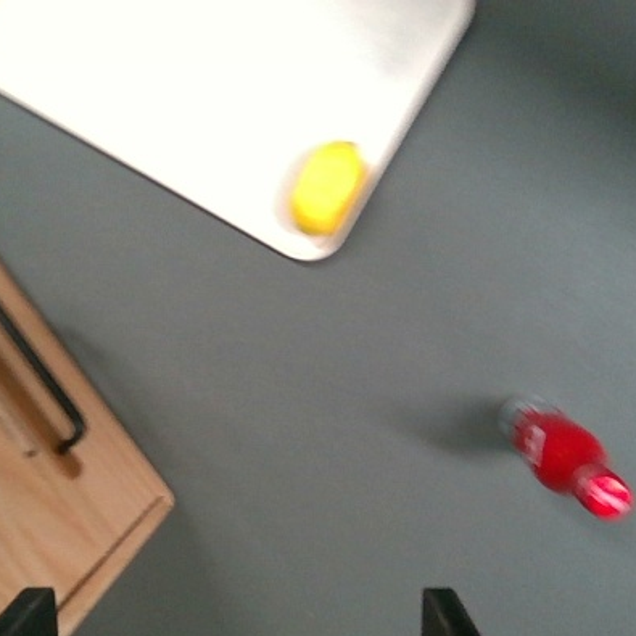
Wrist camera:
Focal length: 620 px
I need the length of the yellow fruit @ (329, 185).
a: 17.5cm b: 37.4cm c: 3.8cm d: 8.2cm
d
Of the cream tray @ (150, 97) and the red bottle @ (569, 456), which is a longer way from the camera?
a: the cream tray b: the red bottle
a
Does a 2.4cm opening suffice to grasp the yellow fruit @ (329, 185) across its width?
a: No b: Yes
a
please estimate depth for the yellow fruit @ (329, 185)
a: 19.5cm b: 82.7cm c: 51.0cm d: 31.5cm
c
